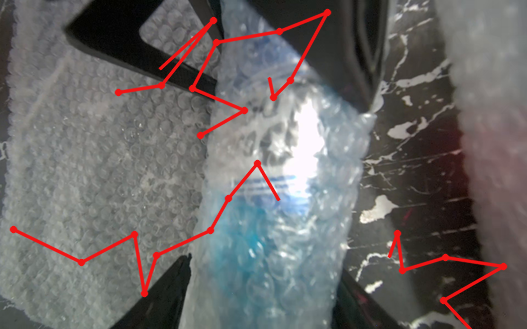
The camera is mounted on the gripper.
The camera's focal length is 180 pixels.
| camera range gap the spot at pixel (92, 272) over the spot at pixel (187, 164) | 2.0 centimeters |
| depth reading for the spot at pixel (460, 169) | 9.5 centimeters |
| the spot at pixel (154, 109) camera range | 12.9 centimeters |
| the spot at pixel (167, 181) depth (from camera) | 12.8 centimeters |
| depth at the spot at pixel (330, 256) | 6.9 centimeters |
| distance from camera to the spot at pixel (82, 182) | 14.4 centimeters |
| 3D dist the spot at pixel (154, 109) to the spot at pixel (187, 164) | 4.4 centimeters |
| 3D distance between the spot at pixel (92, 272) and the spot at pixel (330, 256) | 18.2 centimeters |
